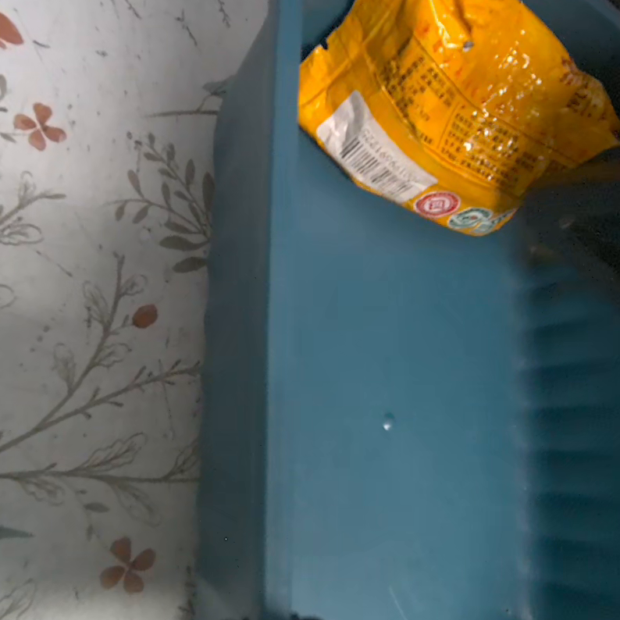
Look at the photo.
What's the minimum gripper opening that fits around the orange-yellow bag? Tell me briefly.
Close to 83 mm.
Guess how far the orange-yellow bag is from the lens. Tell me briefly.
157 mm or so.
